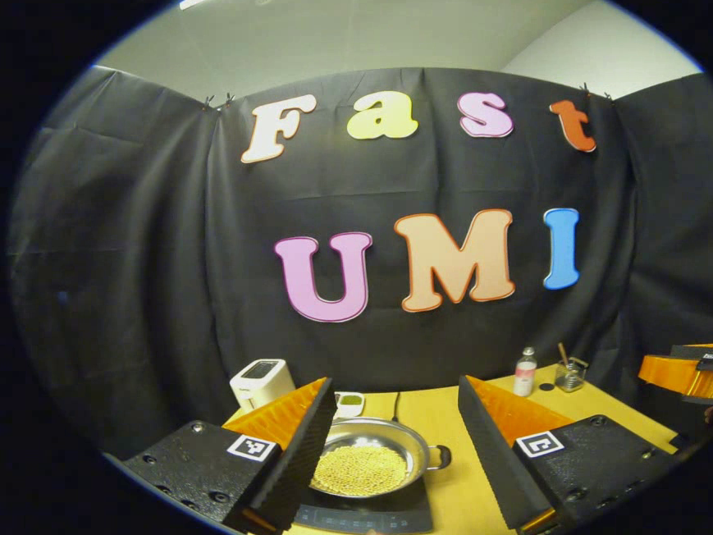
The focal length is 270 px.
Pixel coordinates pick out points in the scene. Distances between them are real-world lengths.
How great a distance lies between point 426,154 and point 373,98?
0.965ft

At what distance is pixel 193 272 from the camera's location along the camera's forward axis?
29.47 inches

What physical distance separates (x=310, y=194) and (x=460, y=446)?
0.857 meters

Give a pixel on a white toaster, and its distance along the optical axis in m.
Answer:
(262, 381), 0.609 m

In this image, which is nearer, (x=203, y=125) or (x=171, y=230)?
(x=171, y=230)

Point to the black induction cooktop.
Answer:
[368,515]

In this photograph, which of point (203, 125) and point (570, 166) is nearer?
point (570, 166)

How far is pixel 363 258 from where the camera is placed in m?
0.733

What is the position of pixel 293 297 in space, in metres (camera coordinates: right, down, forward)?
(-0.195, 0.103, 0.784)

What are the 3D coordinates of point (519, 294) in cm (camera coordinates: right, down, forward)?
(48.3, 9.4, 67.0)

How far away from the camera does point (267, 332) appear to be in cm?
81.7

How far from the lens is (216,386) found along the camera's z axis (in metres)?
0.707

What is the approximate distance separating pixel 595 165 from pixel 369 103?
0.821m

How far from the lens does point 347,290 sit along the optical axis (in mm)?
752

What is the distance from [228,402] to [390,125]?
3.783ft

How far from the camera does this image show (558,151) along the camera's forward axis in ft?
1.932

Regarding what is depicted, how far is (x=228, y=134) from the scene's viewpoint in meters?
0.795

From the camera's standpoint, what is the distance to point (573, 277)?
62.9 centimetres

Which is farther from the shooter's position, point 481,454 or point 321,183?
point 321,183

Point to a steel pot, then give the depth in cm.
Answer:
[381,429], 44.4 cm
